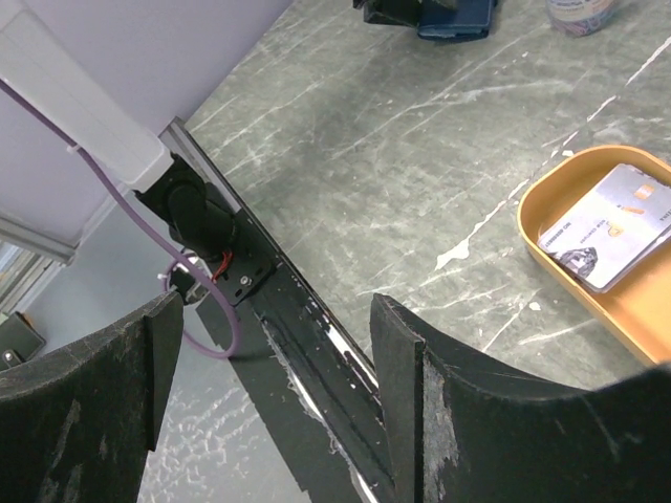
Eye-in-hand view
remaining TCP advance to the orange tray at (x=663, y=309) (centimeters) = 9.1
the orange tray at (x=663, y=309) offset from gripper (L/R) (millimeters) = 265 to the right
